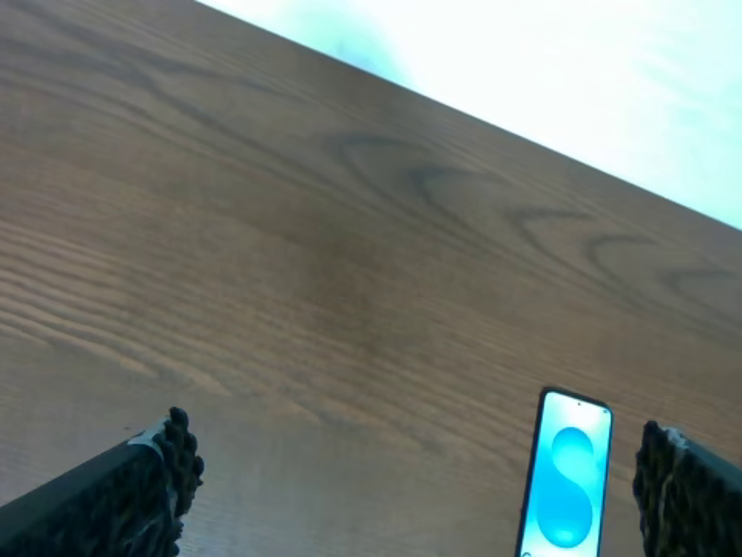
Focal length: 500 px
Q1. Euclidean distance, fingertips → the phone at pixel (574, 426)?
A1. The fingertips are 0.413 m from the phone at pixel (574, 426).

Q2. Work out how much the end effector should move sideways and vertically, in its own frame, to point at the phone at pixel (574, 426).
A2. Aligning the claw with the phone at pixel (574, 426) in gripper coordinates takes 0.143 m right and 0.257 m down.

